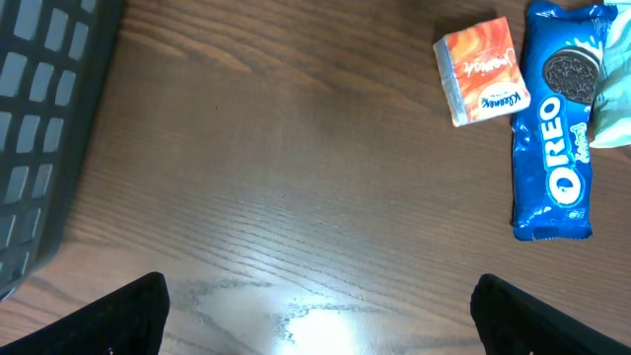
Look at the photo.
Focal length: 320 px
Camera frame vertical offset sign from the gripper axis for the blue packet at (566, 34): up
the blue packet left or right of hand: right
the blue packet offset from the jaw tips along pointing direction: 19.9 centimeters
